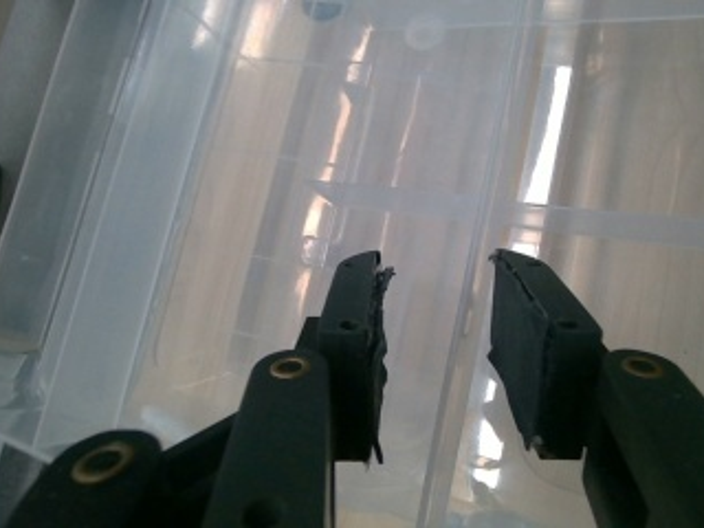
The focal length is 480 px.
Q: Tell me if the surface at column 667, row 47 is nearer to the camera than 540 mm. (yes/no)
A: Yes.
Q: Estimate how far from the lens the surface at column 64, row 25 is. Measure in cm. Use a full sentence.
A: The surface at column 64, row 25 sits 153.5 cm from the camera.
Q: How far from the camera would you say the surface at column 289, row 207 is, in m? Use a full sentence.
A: Seen from the camera, the surface at column 289, row 207 lies at a depth of 0.346 m.
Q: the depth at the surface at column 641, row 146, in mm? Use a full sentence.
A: The surface at column 641, row 146 has a depth from the camera of 261 mm.
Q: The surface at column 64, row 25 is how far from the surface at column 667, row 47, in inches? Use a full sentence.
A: As the crow flies, the surface at column 667, row 47 to the surface at column 64, row 25 is 69.8 in.
